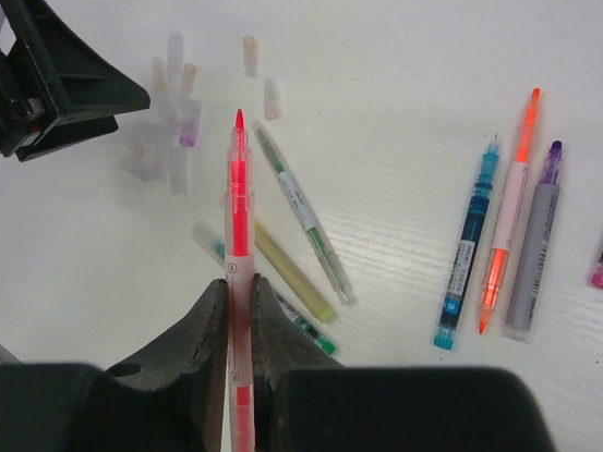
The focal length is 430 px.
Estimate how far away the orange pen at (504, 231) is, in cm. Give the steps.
True span ≈ 13.6 cm
Edge pixels: (481, 333), (537, 88)
Apparent span = √((537 - 481)² + (333 - 88)²) = 251 px
Distance from the camera = focal length · true span / apparent span = 430 · 13.6 / 251 = 23.3 cm
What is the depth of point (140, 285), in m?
0.355
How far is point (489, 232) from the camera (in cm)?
23.3
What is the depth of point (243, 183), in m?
0.139
